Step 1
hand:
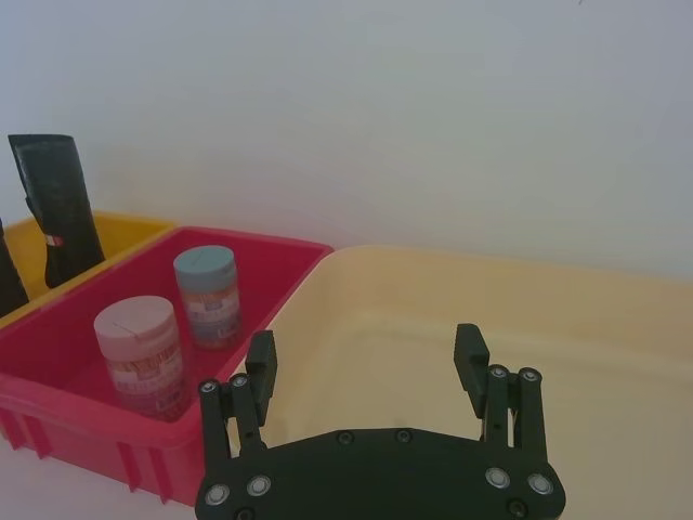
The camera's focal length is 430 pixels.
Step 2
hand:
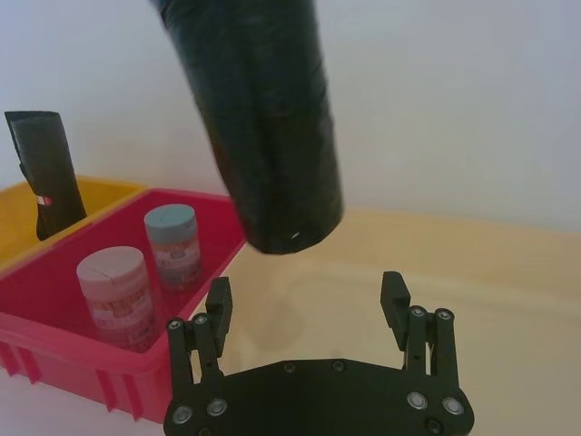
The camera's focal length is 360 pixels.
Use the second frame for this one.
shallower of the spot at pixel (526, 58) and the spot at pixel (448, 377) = the spot at pixel (448, 377)
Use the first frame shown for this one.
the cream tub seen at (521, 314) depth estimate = 375mm
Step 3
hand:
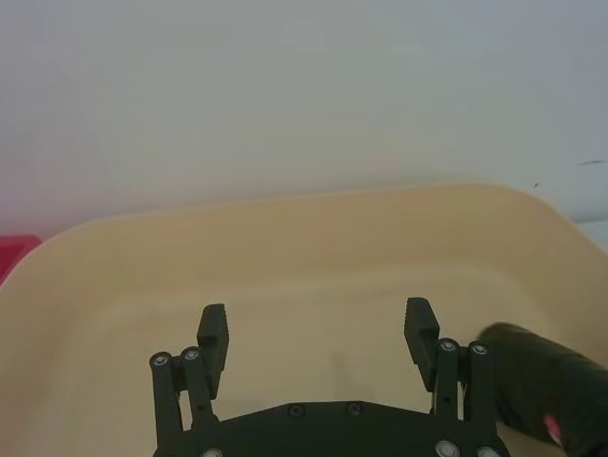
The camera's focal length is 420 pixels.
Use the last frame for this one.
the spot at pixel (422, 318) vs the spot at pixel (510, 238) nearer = the spot at pixel (422, 318)
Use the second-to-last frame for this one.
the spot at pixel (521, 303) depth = 352mm
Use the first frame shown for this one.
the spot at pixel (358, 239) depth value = 444mm
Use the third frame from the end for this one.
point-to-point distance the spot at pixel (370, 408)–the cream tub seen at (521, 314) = 160mm
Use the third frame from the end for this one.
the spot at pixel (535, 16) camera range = 306mm
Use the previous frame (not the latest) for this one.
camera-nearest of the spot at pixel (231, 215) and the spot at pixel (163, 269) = the spot at pixel (163, 269)
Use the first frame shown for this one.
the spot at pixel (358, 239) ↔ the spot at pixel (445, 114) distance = 150mm
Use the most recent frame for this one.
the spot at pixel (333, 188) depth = 345mm
